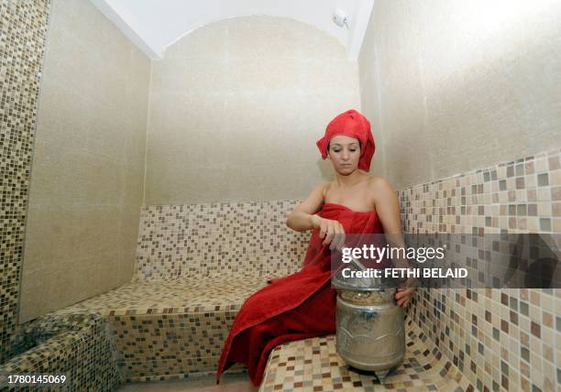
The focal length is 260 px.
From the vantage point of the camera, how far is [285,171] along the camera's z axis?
2143 mm

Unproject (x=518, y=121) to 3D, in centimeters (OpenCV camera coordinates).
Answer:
(52, -16, 57)

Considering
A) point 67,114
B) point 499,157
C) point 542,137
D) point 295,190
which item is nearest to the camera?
point 542,137

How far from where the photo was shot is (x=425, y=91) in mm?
1001

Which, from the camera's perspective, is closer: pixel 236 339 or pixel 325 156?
pixel 236 339

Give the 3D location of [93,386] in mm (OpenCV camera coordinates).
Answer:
(-811, 831, 1139)

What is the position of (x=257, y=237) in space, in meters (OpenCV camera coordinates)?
(-0.18, 0.33, 2.05)

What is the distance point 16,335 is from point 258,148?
1.74 meters

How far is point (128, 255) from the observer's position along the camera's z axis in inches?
77.4

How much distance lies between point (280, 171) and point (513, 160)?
1.66 m

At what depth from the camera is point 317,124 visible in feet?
7.12

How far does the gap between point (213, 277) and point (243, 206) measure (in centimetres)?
59

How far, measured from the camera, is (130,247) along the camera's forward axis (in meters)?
1.99

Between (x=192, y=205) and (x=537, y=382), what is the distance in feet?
6.71

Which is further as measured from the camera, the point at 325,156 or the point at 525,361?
the point at 325,156

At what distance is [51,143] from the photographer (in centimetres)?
137

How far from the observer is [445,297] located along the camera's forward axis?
0.81 m

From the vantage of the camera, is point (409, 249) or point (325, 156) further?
point (325, 156)

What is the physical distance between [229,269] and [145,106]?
5.00 feet

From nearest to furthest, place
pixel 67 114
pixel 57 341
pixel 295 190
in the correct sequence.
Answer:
pixel 57 341 < pixel 67 114 < pixel 295 190

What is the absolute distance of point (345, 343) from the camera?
28.4 inches

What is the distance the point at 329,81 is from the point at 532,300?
6.81ft

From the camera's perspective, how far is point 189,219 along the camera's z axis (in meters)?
2.10
